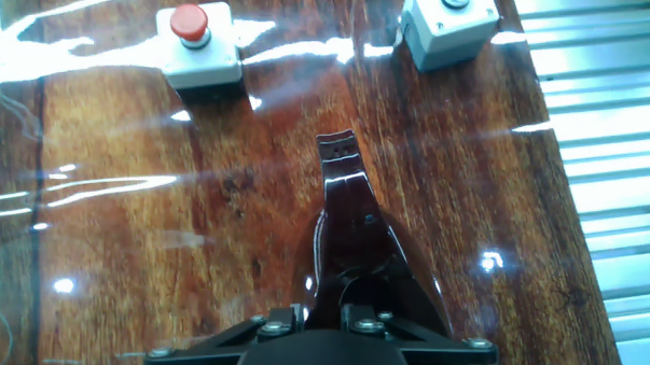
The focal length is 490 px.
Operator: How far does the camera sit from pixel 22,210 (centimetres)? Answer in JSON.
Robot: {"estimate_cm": 49.5}
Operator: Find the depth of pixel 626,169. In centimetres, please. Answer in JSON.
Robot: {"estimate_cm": 52.3}
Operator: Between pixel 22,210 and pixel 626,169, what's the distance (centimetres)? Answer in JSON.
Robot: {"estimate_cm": 63.1}
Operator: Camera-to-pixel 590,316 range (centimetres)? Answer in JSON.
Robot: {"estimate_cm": 48.0}
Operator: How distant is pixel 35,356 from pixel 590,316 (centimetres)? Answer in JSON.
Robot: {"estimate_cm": 53.3}
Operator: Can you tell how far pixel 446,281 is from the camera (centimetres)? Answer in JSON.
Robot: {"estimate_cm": 48.6}
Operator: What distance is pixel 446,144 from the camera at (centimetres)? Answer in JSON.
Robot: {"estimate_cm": 52.5}
